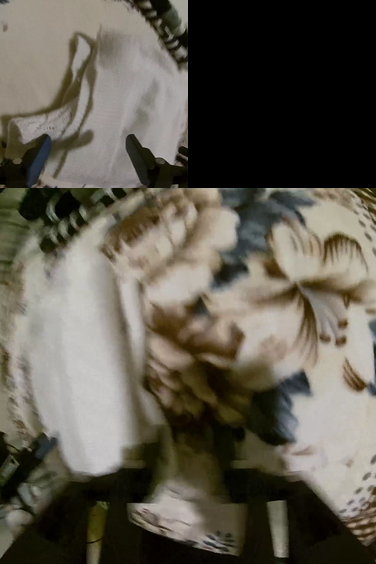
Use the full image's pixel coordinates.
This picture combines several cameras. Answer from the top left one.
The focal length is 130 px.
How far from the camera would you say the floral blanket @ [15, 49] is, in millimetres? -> approximately 162 mm
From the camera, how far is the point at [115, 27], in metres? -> approximately 0.29 m
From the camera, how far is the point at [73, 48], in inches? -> approximately 9 in
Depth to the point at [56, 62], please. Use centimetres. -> approximately 20 cm
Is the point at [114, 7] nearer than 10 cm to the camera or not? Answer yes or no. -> no
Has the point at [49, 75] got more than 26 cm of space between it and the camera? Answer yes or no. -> no
